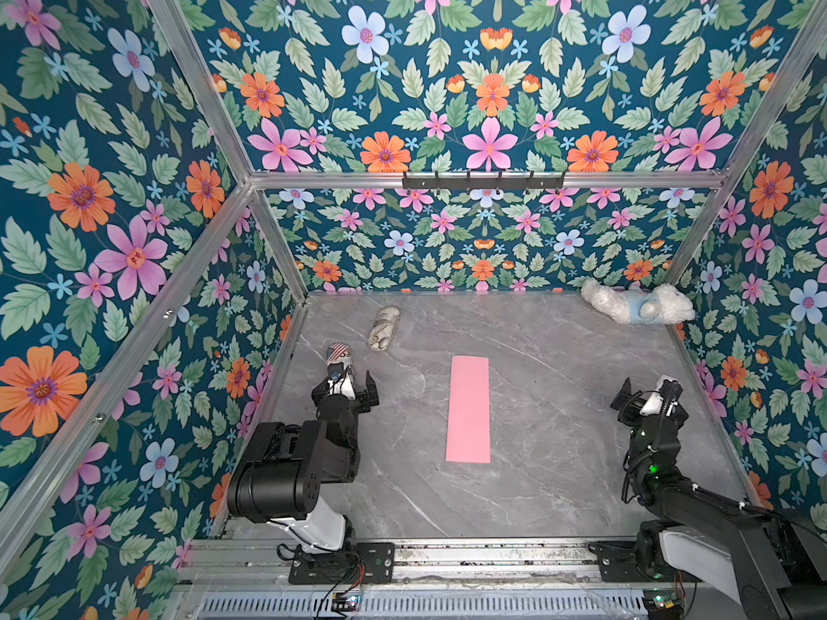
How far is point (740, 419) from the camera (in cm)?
94.1
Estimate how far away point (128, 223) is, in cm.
64.3
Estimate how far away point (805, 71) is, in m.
0.754
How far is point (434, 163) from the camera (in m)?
0.932
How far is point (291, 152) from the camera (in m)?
0.906
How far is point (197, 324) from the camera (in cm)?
81.8
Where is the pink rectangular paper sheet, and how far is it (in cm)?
(468, 436), 92.1 cm
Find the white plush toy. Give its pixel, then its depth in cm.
(662, 304), 107.3 cm
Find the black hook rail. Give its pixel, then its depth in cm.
(437, 184), 92.7 cm
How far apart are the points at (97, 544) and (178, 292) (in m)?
0.422
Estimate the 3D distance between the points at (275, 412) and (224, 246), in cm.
42.6
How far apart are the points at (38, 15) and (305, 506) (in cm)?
74.3
